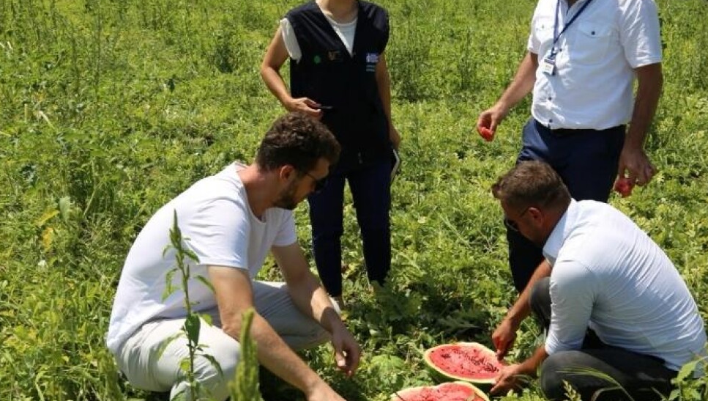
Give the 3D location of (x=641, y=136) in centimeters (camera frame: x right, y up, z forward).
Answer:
(127, 28, 316)

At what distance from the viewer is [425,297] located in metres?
4.02

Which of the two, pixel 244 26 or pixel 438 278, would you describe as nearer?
pixel 438 278

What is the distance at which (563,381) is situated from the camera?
280cm

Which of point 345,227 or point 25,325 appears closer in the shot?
point 25,325

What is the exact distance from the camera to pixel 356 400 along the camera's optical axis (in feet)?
10.9

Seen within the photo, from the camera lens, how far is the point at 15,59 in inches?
281

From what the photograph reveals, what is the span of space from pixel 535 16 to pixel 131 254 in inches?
85.2

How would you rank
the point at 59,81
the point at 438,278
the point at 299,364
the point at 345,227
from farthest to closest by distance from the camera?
the point at 59,81 > the point at 345,227 > the point at 438,278 > the point at 299,364

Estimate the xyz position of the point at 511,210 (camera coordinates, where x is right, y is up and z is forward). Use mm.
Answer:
(632, -41, 2906)

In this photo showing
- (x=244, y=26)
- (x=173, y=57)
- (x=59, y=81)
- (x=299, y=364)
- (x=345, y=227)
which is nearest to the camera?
(x=299, y=364)

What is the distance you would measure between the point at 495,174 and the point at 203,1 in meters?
8.02

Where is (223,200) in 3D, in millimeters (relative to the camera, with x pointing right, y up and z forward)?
(-499, 1, 2843)

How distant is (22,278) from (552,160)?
9.23 ft

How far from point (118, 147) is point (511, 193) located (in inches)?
123

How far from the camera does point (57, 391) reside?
309 centimetres

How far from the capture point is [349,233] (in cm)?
483

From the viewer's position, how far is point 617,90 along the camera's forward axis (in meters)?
3.22

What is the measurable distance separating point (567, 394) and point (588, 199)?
96 centimetres

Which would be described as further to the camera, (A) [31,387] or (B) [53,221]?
(B) [53,221]

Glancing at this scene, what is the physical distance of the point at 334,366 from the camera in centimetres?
351

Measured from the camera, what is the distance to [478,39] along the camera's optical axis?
9.72 m

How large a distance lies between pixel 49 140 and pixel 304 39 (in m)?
1.93
